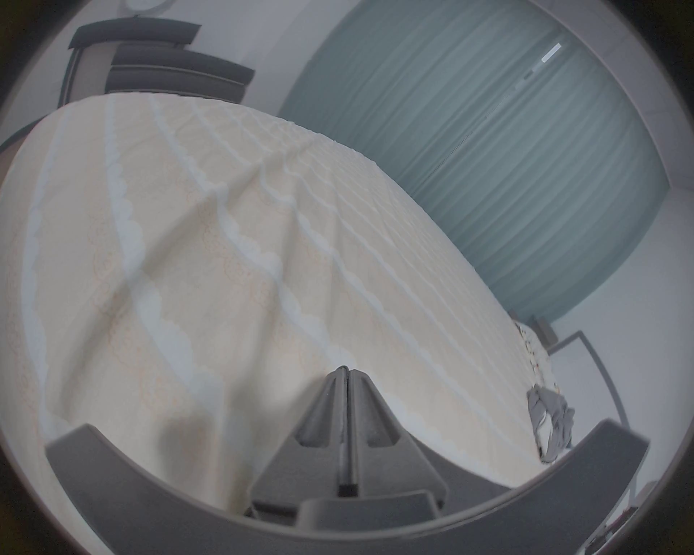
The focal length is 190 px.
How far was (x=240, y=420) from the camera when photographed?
6.8 centimetres

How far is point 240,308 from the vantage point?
3.99 inches

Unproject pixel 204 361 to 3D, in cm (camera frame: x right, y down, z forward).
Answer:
(-6.9, 4.1, 7.4)

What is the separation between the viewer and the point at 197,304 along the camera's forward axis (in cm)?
8.6

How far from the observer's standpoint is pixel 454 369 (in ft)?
0.682

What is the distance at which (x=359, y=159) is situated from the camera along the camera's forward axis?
0.780 m

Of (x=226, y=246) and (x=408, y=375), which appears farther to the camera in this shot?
(x=408, y=375)

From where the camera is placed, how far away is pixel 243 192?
0.158m

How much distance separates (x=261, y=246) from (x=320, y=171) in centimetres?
27.0

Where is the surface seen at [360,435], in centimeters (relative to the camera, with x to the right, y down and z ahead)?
(0.5, 5.2, 5.1)

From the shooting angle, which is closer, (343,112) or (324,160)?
(324,160)

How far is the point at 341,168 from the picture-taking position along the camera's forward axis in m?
0.450

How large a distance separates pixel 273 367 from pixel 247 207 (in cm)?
13.7

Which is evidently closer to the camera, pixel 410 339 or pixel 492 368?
pixel 410 339

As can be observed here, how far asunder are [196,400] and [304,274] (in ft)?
0.366

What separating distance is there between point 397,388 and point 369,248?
17.6 centimetres

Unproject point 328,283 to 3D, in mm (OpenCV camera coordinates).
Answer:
(-15, 4, 161)

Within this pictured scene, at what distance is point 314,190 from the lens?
0.258m

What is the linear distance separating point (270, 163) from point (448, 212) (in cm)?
143.6

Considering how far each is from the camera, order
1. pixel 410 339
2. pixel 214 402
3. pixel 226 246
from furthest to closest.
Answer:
pixel 410 339
pixel 226 246
pixel 214 402

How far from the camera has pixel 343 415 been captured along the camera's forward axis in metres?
0.061

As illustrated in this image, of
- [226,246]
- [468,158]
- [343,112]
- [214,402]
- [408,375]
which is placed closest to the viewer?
[214,402]

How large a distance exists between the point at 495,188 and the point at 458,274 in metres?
1.117
